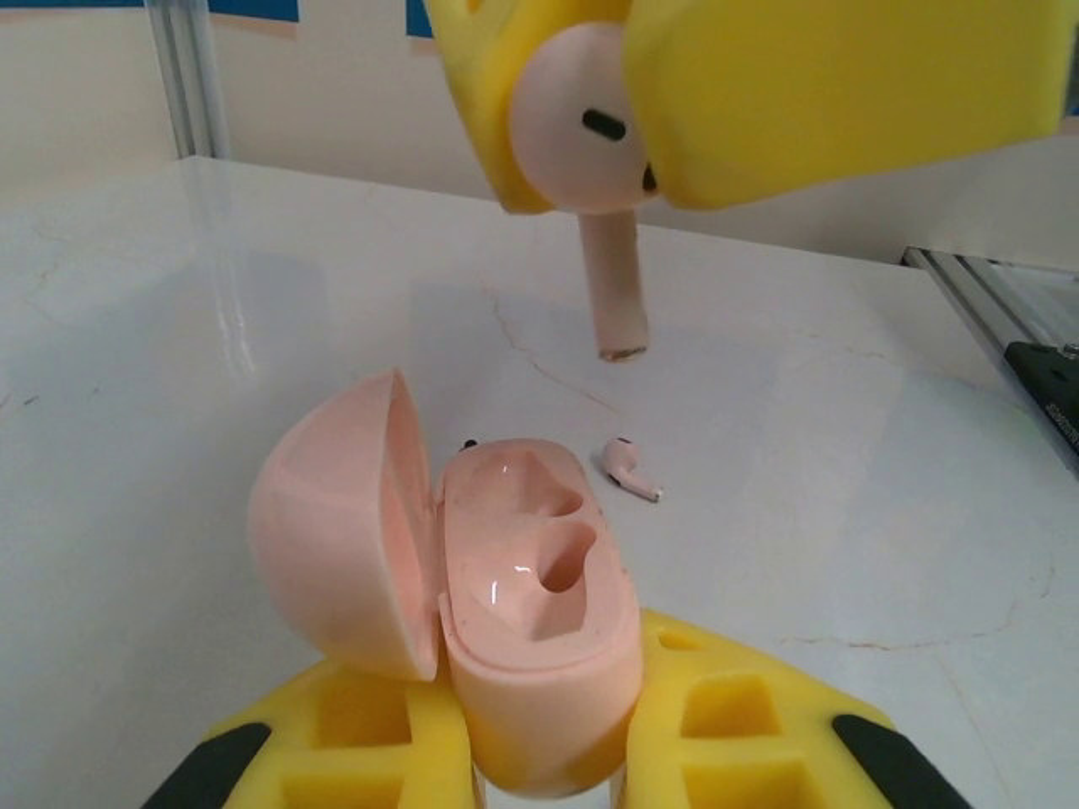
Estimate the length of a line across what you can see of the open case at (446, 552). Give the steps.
Physical size ≈ 4.9 cm
Opposite edges: (288, 431), (636, 697)
Apparent size = √((636 - 288)² + (697 - 431)²) = 438 px
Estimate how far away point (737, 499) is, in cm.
28.1
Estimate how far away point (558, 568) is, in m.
0.082
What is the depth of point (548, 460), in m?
0.094
